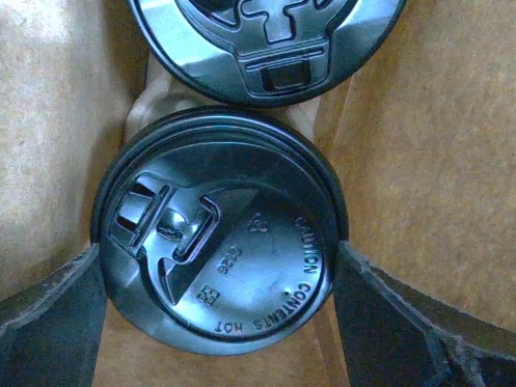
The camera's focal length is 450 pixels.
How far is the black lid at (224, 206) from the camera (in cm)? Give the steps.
Actual size ≈ 7.6 cm
Edge pixels: (181, 347), (253, 113)
Size in pixels = √((253 - 181)² + (347 - 113)²) = 245 px
Depth = focal length · actual size / size in pixels = 450 · 7.6 / 245 = 14.0 cm
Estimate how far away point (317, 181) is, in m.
0.136
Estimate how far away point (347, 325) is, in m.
0.103
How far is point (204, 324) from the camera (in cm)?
14.2
